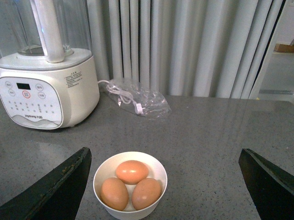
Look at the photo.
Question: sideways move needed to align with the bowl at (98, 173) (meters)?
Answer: left: 0.089

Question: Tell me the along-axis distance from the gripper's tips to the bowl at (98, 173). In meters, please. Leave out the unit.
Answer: 0.136

